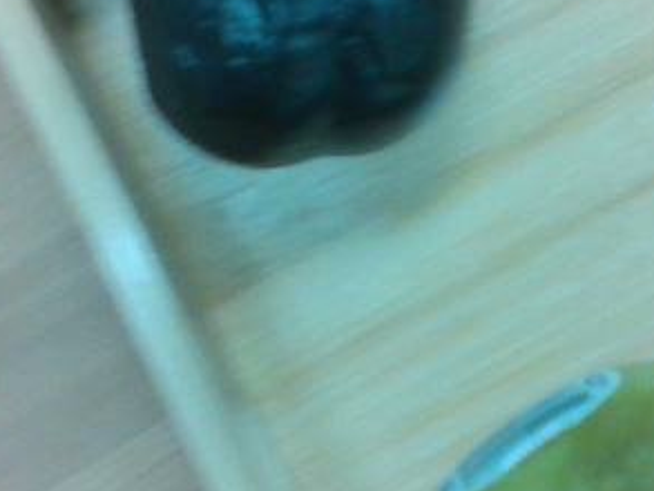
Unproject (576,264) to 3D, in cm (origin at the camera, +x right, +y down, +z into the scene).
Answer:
(4.4, 0.3, 23.9)

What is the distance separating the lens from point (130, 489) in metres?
0.258

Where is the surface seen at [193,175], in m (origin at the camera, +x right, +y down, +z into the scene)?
(-0.024, -0.013, 0.243)

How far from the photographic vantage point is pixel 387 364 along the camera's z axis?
0.240 m

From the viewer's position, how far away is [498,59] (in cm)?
23.9

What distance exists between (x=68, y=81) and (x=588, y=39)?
9.1cm

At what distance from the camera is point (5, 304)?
257 millimetres

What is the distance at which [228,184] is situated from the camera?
242 mm

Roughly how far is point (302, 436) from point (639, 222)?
0.231 ft

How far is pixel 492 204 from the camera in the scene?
239 mm

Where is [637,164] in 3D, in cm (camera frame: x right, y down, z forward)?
(5.5, -1.4, 23.8)

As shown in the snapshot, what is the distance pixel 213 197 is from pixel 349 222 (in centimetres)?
2.5

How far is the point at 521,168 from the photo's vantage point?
0.784 feet

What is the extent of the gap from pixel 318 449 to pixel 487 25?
8.1cm

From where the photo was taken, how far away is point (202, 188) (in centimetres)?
24.2

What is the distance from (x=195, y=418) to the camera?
0.724ft
